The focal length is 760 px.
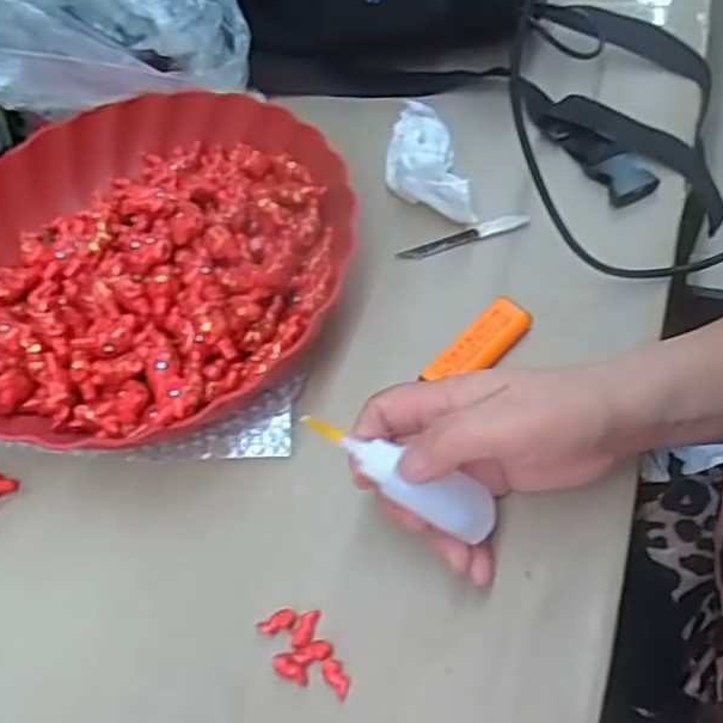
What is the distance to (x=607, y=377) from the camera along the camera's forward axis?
1.076 feet

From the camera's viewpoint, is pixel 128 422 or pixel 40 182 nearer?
pixel 128 422

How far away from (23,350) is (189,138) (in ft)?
0.577

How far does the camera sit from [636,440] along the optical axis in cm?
33.3

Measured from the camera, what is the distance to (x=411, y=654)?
0.338 meters

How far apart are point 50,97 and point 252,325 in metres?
0.207

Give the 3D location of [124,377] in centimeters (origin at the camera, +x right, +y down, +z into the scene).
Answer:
(-12.2, 0.9, 41.4)

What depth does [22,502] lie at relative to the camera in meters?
0.434

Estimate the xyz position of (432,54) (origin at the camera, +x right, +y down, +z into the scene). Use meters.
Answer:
(0.053, -0.218, 0.536)

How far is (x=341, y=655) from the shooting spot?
34.4cm

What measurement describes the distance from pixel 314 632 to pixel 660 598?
219mm

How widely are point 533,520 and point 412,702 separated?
0.318 feet

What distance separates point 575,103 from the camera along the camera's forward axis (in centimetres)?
49.1

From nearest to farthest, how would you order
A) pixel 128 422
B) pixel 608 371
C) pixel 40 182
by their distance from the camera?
pixel 608 371 → pixel 128 422 → pixel 40 182

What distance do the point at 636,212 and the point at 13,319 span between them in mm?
378

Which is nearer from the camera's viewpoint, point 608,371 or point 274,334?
point 608,371

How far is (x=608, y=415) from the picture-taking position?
0.313m

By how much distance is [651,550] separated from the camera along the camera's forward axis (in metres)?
0.449

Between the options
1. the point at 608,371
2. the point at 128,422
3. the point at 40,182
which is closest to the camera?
the point at 608,371

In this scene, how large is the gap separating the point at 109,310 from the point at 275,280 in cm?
9.2

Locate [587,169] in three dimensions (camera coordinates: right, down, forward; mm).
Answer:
(145, -121, 468)

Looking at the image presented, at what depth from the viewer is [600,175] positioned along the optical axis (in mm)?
459
